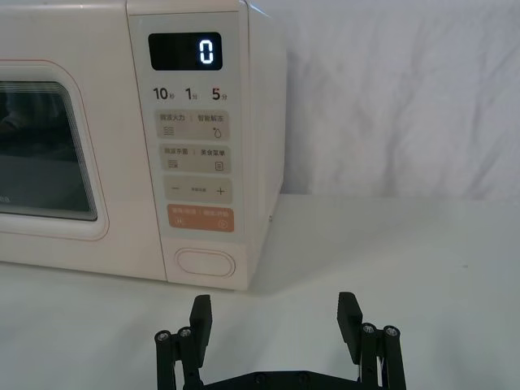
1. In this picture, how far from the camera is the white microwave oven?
About 25.4 cm.
